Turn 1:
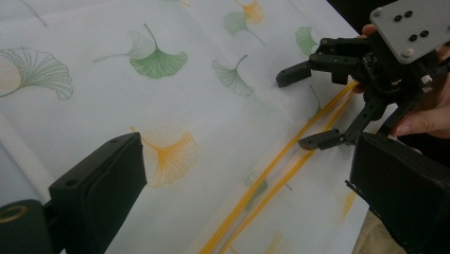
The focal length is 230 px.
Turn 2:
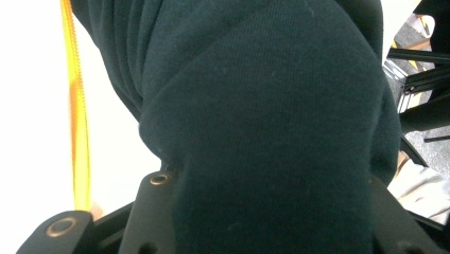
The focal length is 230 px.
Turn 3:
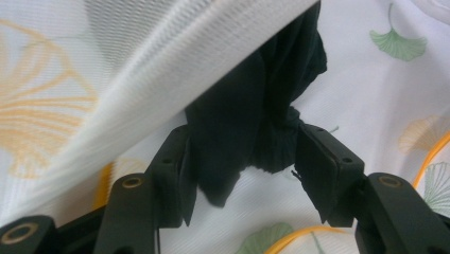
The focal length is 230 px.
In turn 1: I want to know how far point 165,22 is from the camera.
~24.3 cm.
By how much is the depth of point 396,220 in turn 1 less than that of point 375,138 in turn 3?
10.0 cm.
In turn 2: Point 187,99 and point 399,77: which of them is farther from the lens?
Point 399,77.
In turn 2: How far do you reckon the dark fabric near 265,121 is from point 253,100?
~0.7 cm.
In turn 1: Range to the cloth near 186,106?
~21.5 cm.
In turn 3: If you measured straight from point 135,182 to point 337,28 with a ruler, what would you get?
~19.6 cm.
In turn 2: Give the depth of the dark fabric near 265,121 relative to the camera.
~6.2 cm.
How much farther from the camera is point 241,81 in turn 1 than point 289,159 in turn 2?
19.4 cm.
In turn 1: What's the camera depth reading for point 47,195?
~15.0 cm.
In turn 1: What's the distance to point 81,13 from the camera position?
~20.9 cm.
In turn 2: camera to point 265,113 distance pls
~6.3 cm.
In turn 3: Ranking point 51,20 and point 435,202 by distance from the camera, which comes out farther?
Point 435,202.
